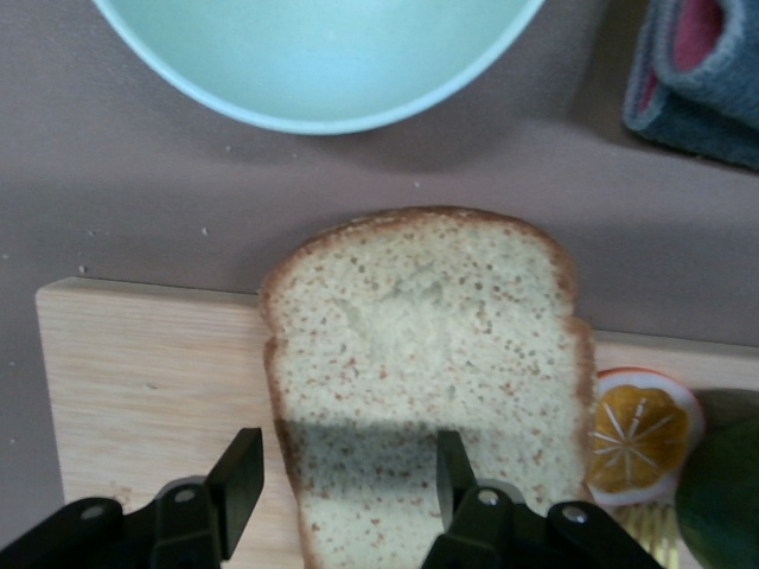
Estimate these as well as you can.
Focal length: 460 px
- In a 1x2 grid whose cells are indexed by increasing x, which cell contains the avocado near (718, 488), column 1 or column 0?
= column 1
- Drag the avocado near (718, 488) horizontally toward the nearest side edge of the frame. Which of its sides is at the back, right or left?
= left
